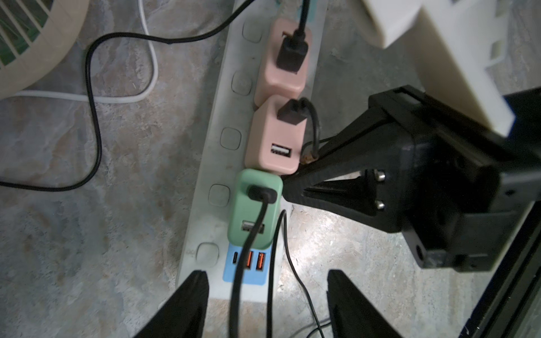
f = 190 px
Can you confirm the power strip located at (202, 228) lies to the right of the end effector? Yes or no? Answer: No
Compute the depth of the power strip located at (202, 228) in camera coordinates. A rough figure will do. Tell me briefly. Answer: 0.14 metres.
